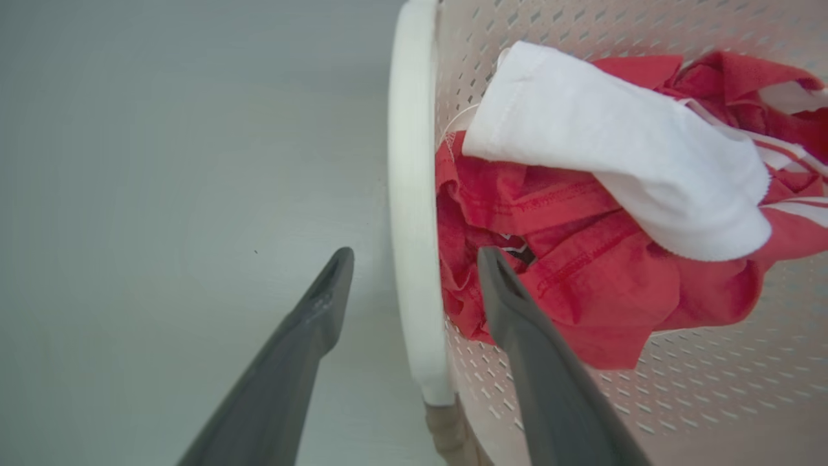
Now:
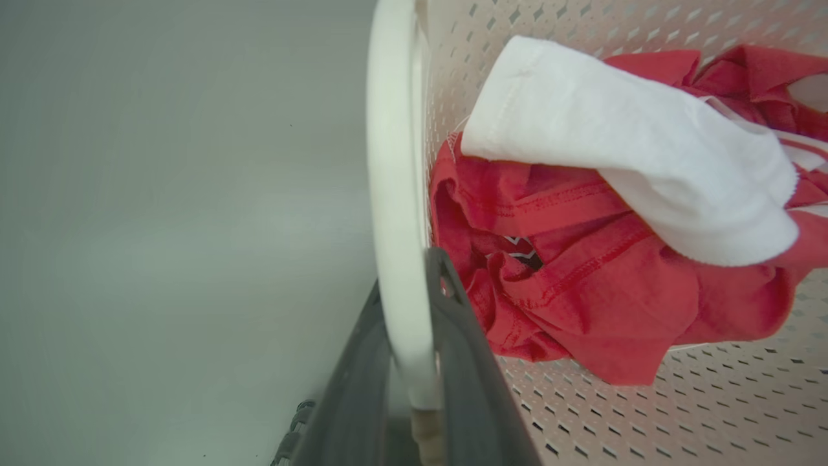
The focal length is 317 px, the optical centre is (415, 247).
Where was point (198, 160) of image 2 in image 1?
[183, 311]
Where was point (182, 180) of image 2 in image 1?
[161, 333]
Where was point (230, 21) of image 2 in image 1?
[235, 140]
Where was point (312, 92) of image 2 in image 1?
[329, 232]
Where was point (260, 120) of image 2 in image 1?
[262, 265]
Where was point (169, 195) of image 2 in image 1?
[145, 349]
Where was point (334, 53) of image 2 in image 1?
[360, 183]
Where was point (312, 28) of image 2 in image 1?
[335, 152]
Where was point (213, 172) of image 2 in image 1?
[200, 325]
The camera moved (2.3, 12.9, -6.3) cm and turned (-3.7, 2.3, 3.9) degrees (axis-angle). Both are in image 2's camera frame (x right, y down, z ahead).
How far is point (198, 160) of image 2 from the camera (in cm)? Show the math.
Same point in image 1: (183, 311)
Lens distortion: small
Corrected for the turn = (183, 311) rotated by (3.7, -2.3, -3.9) degrees = (170, 308)
Parallax in y = 308 − 160 = 148 px
Pixels from centre = 308 − 247 = 61 px
Depth = (focal length × move down − pixels from centre × move ahead) / parallax = (317 × 12.9 − 61 × (-6.3)) / 148 = (4089.3 − (-384.3)) / 148 = 4473.6 / 148 = 30.2 cm
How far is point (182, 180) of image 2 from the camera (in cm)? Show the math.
Same point in image 1: (161, 333)
Lens distortion: too large to triangulate
Estimated depth ≈ 29.7 cm
